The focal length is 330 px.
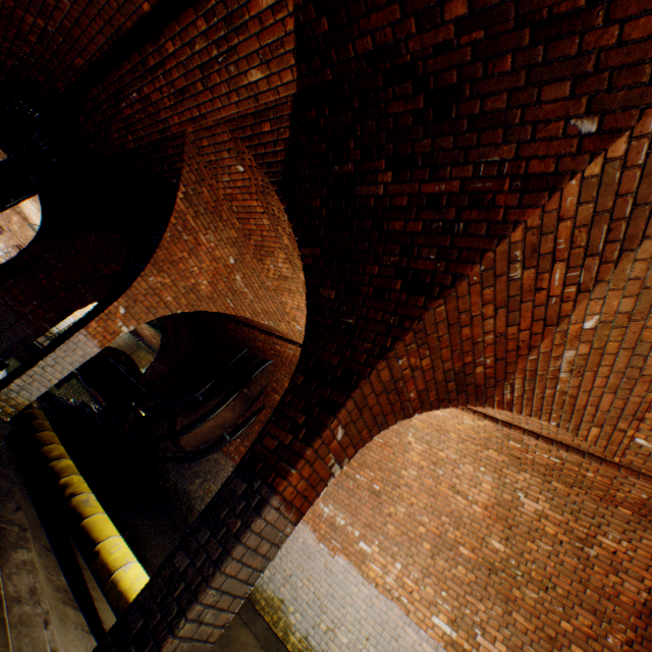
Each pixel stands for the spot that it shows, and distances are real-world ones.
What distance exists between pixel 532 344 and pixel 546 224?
1137 mm

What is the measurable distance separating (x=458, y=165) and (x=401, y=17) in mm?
926

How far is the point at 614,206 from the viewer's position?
192 centimetres

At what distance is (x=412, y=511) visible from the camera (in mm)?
6148

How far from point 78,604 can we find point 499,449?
224 inches

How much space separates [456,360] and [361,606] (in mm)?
5367

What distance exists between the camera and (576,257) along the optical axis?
2184mm

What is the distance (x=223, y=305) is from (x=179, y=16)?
169 inches

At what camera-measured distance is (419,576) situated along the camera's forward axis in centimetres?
562

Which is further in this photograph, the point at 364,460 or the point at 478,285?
the point at 364,460

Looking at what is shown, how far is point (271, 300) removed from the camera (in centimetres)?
614

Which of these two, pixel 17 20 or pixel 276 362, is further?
pixel 276 362

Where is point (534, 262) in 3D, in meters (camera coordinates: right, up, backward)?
(1.43, 0.44, -2.24)

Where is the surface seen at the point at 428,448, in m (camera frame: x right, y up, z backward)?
(1.89, -2.26, -6.01)

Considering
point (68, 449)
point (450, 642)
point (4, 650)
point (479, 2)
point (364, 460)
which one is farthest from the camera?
point (68, 449)

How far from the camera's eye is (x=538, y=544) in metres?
4.94

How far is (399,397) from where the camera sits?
9.39ft

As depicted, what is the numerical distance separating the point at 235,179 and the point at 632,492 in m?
6.05

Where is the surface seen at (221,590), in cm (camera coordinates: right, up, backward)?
(-67, -169, -208)

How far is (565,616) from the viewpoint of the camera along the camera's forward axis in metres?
4.61

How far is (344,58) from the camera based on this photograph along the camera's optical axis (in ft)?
7.63

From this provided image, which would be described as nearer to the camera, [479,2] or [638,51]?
[638,51]

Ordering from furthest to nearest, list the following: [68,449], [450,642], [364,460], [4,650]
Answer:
1. [68,449]
2. [364,460]
3. [450,642]
4. [4,650]
